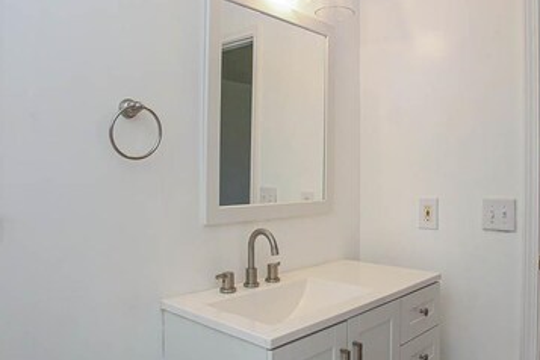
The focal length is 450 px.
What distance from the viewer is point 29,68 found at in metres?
1.17

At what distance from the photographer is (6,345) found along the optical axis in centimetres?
114

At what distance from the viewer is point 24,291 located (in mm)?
1161

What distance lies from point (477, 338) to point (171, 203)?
1.32m

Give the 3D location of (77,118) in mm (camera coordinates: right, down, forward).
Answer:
(-502, -162, 1247)

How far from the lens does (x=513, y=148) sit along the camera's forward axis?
164 cm

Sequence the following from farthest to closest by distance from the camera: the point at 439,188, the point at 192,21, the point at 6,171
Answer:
the point at 439,188, the point at 192,21, the point at 6,171

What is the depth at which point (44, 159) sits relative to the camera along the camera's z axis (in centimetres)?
119

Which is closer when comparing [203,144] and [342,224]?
[203,144]

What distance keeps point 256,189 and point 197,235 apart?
0.98 ft

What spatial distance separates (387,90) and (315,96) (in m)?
0.37

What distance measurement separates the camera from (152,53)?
1392mm

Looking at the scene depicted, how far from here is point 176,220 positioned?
145 centimetres

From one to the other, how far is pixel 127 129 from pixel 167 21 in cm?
36

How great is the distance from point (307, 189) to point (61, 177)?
3.18 ft

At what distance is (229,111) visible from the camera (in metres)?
1.58

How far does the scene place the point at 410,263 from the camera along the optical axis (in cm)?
196

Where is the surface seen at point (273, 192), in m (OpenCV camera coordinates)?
(0.02, 0.05, 1.75)

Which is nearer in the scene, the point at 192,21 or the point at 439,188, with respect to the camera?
the point at 192,21

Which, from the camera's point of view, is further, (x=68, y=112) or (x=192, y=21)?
(x=192, y=21)

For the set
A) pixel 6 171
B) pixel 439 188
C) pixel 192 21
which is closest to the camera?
pixel 6 171

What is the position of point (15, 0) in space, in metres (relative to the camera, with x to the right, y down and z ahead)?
(-0.61, -0.43, 1.15)

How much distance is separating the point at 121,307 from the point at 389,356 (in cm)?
85
